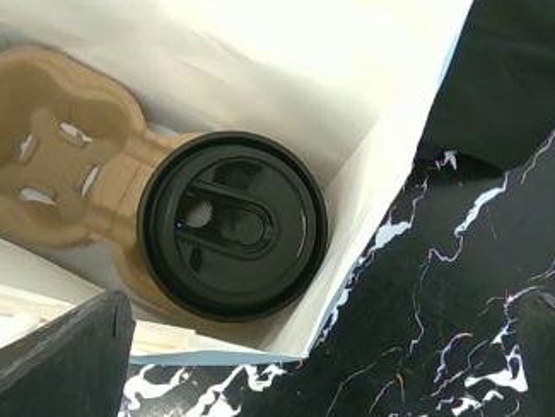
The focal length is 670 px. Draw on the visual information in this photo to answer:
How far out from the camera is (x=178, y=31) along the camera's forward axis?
315mm

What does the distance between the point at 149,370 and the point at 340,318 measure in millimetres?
122

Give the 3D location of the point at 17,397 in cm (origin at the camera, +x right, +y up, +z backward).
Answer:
(-3.7, -2.7, -9.8)

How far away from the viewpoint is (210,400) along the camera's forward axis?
410mm

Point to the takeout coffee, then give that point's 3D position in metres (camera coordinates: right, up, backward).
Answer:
(234,226), at (-0.019, -0.008, -0.304)

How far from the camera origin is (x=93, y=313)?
13.1 cm

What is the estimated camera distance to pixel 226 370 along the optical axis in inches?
16.31

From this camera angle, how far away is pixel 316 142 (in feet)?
1.12

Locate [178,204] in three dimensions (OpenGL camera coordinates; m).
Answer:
(-0.042, 0.002, -0.296)

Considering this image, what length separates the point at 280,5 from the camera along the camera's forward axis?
244 mm

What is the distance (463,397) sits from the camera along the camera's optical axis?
0.42 m

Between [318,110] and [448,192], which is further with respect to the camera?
[448,192]

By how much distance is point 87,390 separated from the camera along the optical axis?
12.4 centimetres

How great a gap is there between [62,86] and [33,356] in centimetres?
31.8

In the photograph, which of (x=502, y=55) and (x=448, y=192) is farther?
(x=448, y=192)

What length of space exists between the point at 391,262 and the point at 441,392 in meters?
0.09

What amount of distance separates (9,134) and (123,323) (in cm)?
30.7
